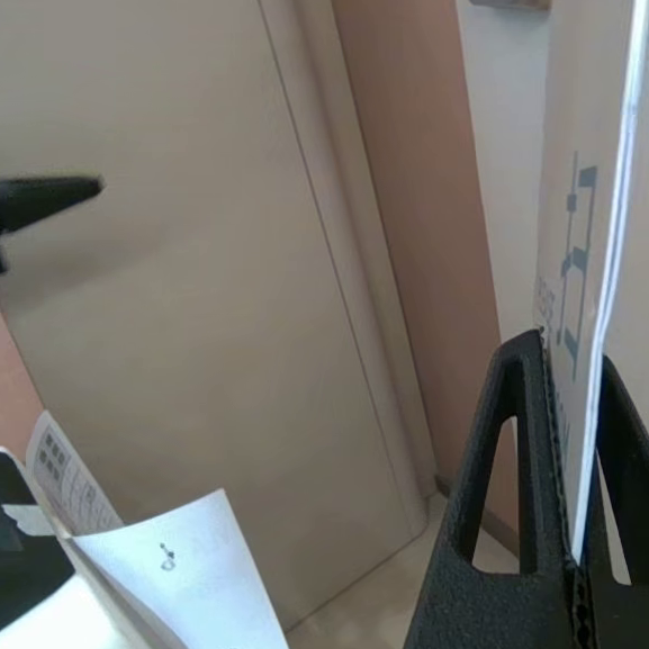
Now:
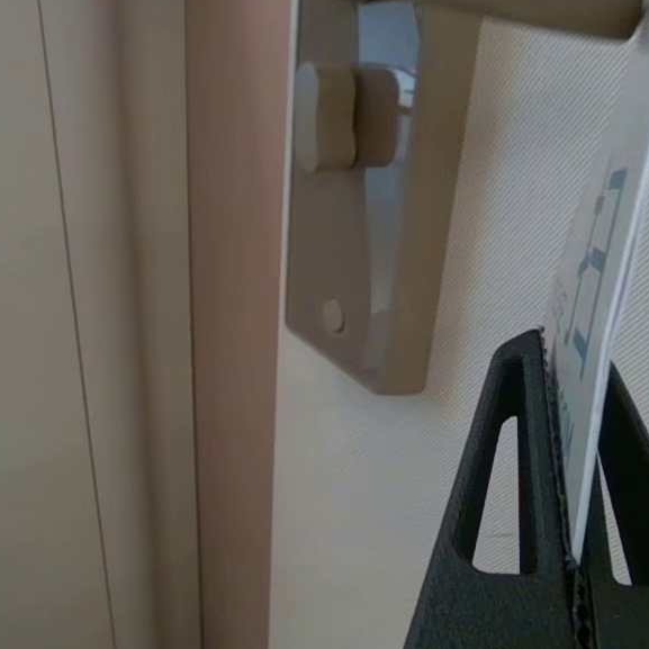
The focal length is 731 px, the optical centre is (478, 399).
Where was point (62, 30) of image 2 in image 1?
out of view
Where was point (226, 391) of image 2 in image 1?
[403, 140]
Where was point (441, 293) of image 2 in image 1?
out of view
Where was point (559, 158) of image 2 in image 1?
out of view
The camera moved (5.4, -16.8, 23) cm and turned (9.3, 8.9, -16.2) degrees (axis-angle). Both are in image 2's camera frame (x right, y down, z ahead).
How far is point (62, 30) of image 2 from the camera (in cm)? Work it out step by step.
In image 1: out of view, so can't triangulate
Estimated depth ≈ 40.0 cm
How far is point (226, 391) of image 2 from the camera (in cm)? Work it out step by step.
In image 1: (403, 140)
Lens distortion: small
Corrected for the turn = (403, 140) rotated by (-9.3, -8.9, 16.2) degrees = (351, 236)
Parallax in y = 236 − 391 = -155 px
Pixels from centre = 236 − 399 = -163 px
Depth = (focal length × move down − pixels from centre × move ahead) / parallax = (731 × (-16.8) − (-163) × 23) / (-155) = (-12280.8 − (-3749)) / (-155) = -8531.8 / (-155) = 55.0 cm
